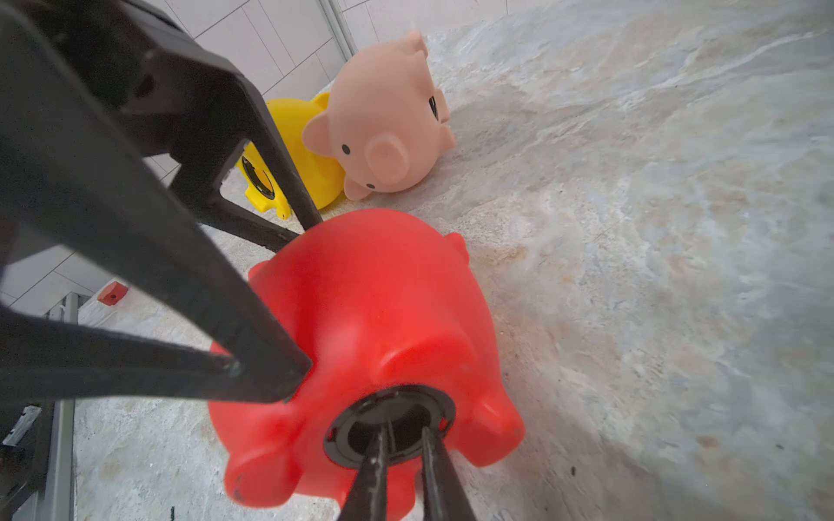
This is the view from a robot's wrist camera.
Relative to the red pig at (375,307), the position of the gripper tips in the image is lower.
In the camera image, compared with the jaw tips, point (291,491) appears lower.
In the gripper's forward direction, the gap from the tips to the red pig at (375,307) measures 0.01m.
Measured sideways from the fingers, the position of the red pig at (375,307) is 0.01m to the left.
